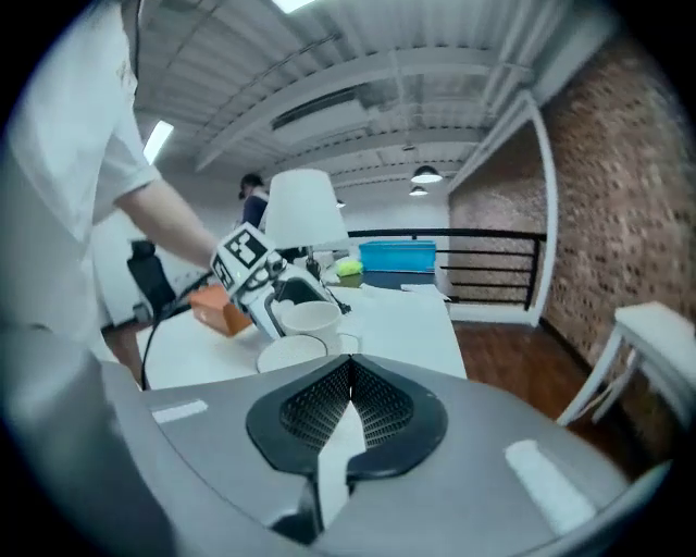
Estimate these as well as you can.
Tell me the distance from the viewpoint to the surface at [452, 165]. Report lengths in centimetres.
=> 367.5
Camera distance of the surface at [383, 343]? Report lengths in centimetres.
=> 30.8
Range to the surface at [305, 380]? Report lengths in centimetres.
=> 6.9
Estimate depth: the surface at [404, 371]. Report lengths in centimetres.
=> 7.7
How far into the scene is the surface at [301, 318], counting from the camera? Report lengths in centimetres.
=> 22.3
Need depth of the surface at [313, 218] from the camera. Report lengths in centimetres.
=> 33.4
